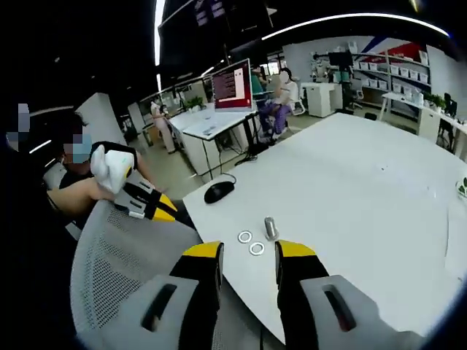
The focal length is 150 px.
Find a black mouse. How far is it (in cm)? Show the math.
Pixel: (220, 189)
Edges: (204, 199), (232, 182)
Size in the image = √((232 − 204)² + (199 − 182)²) = 33 px
Real size ≈ 10.7 cm
Distance = focal length × real size / size in the image = 150 × 10.7 / 33 = 48.6 cm
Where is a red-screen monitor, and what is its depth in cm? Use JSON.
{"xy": [230, 80], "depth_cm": 64.5}
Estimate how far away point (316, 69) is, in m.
2.93
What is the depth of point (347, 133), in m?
0.63
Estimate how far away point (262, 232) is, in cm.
35.4
